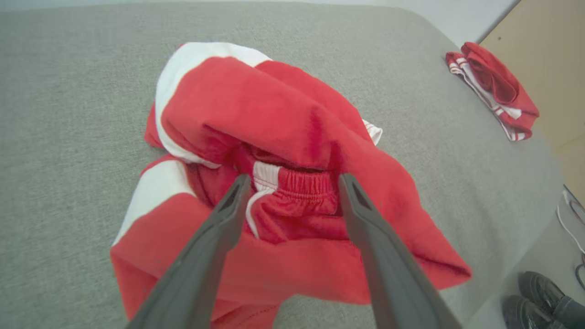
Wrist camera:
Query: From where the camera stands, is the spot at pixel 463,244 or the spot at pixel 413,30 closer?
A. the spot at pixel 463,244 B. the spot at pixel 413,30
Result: A
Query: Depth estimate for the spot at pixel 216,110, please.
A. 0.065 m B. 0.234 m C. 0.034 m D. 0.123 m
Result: D
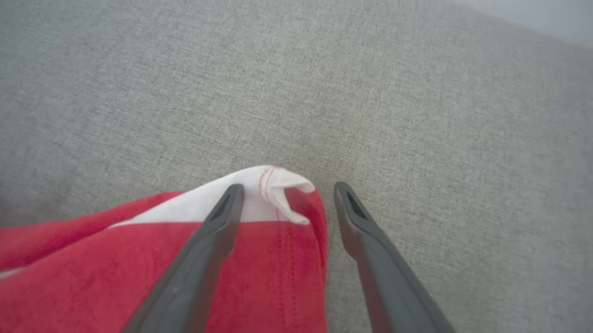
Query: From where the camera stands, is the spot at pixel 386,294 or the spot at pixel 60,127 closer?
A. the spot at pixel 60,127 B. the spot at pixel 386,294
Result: B
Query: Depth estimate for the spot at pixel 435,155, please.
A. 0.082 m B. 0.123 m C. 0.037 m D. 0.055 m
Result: B
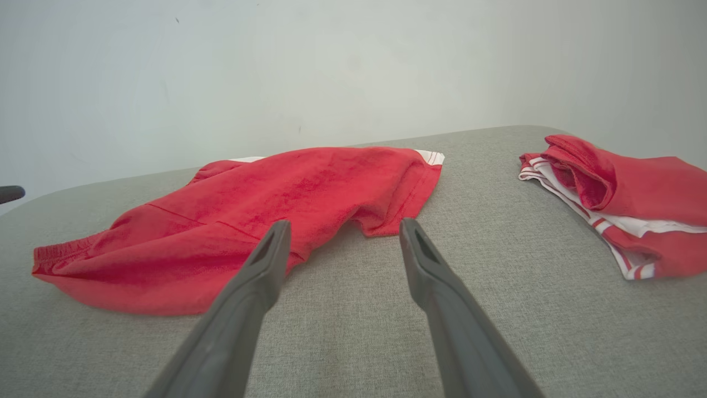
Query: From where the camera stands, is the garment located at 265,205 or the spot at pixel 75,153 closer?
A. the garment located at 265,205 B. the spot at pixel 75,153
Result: A
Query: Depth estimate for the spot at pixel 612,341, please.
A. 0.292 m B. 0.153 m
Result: B
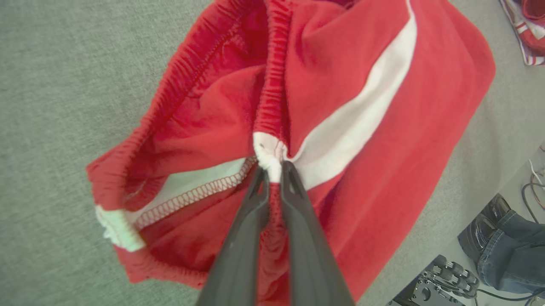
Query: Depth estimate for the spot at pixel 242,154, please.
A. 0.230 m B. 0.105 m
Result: B
